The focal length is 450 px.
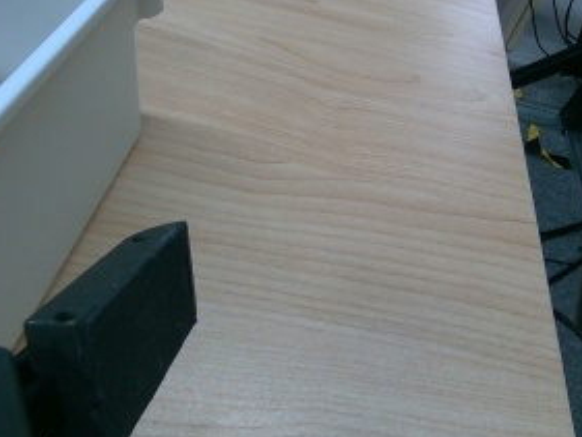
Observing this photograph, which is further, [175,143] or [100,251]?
[175,143]

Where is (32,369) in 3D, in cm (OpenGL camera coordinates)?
(-3.5, -2.1, -6.6)

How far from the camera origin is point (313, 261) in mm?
183

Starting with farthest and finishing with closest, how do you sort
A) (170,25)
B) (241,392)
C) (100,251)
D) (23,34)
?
(170,25) > (23,34) > (100,251) > (241,392)

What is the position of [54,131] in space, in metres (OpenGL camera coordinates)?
(-0.066, 0.025, -0.136)

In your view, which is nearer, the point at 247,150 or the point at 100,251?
the point at 100,251

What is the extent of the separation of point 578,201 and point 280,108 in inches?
51.91

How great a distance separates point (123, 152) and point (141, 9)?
57mm

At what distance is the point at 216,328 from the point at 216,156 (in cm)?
8.2

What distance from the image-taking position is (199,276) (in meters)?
0.174

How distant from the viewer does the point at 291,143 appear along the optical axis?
22.0 centimetres

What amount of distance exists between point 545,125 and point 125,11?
1.559 meters

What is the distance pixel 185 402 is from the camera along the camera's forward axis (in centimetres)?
14.8

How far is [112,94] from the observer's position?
167mm

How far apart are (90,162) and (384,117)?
0.146m

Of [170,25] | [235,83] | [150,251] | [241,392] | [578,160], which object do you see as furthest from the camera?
[578,160]

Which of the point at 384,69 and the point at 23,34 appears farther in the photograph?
the point at 384,69

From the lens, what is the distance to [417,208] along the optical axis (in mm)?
205

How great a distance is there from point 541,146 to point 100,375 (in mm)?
1554

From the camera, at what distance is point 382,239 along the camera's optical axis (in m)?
0.192

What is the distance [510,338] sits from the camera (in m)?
0.170

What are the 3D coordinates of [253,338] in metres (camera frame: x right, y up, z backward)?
(-0.013, -0.042, -0.162)

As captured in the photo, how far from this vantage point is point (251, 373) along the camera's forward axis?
155mm
